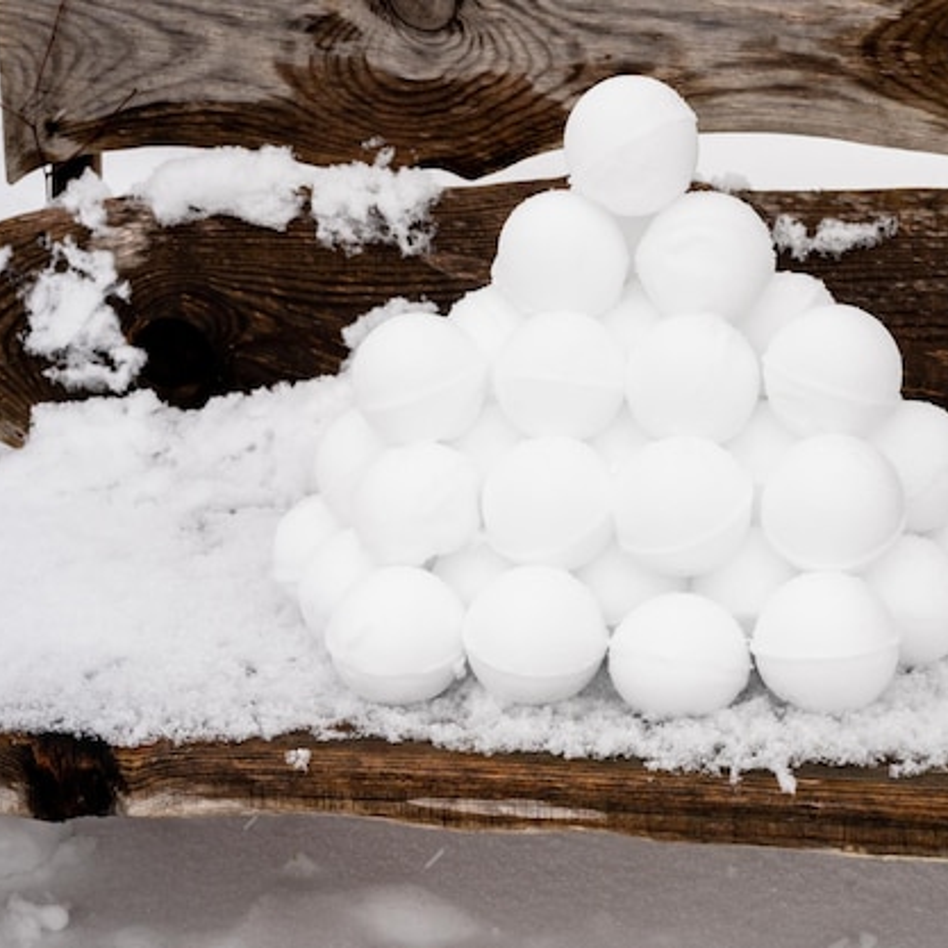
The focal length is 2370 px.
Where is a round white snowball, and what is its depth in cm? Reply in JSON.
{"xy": [535, 635], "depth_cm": 115.2}
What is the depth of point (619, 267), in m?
1.22
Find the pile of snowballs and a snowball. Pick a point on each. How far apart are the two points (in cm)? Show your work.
Pile of snowballs: at (642, 464), depth ≈ 117.5 cm
Snowball: at (833, 371), depth ≈ 118.8 cm
Gap in the image plane ≈ 10.7 cm
Depth gap = 118.8 - 117.5 = 1.3 cm
Distance = √(gap in the image plane² + depth gap²) = √(10.7² + 1.3²) = 10.8 cm
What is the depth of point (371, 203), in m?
1.50
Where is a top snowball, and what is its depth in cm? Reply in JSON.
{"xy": [630, 144], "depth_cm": 119.1}
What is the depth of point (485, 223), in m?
1.49
